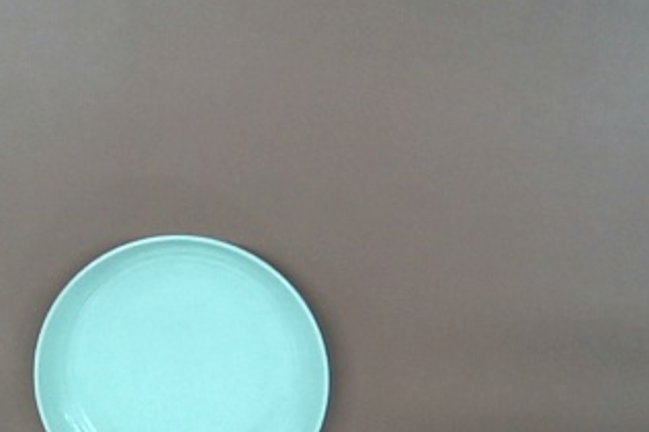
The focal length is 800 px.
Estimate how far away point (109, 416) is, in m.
0.560
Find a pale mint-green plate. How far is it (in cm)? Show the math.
Location: (181, 367)
Opposite edges: (35, 377), (328, 377)
Size in pixels = 328 − 35 = 293 px
Real size ≈ 19.9 cm
Distance from the camera = focal length × real size ÷ size in pixels = 800 × 19.9 ÷ 293 = 54.3 cm
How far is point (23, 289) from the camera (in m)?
0.553
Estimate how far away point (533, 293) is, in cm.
53.6
